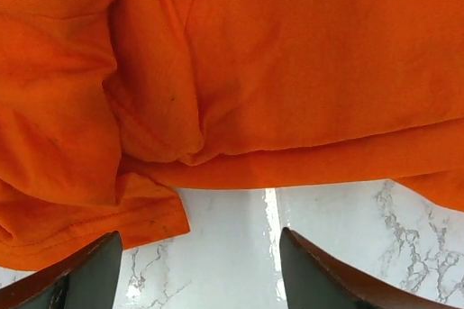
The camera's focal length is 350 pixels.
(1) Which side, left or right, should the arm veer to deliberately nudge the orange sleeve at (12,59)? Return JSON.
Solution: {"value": "left"}
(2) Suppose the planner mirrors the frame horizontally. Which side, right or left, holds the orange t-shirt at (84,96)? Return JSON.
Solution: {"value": "right"}
